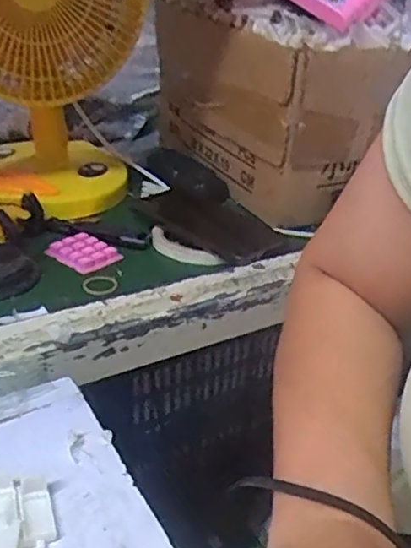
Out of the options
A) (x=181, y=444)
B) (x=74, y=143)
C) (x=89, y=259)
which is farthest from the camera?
(x=181, y=444)

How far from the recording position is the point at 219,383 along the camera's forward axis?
109.7cm

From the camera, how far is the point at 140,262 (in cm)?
61.7

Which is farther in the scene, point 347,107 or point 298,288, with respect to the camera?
point 347,107

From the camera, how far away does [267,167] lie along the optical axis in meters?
0.679

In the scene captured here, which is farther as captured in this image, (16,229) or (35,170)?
(35,170)

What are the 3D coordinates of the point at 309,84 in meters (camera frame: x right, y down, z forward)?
(0.101, -0.179, 0.618)

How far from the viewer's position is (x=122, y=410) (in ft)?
3.281

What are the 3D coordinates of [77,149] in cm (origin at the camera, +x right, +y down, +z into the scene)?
(-15.6, -14.9, 81.1)

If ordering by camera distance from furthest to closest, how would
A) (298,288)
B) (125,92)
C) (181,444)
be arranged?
1. (181,444)
2. (125,92)
3. (298,288)

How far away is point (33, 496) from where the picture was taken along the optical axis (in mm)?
364

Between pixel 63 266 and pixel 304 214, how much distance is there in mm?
271

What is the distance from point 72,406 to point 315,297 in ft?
0.621

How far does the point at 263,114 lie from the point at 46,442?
409mm

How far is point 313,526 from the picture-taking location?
247 mm

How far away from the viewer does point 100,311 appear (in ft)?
1.698

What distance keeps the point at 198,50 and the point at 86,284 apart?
0.387 metres

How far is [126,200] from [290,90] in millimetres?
230

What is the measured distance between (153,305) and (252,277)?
102 mm

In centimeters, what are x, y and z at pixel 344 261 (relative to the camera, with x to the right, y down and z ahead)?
(8.6, -0.7, 38.2)

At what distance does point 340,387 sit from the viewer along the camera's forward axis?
1.069 feet

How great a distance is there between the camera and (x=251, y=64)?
25.97 inches
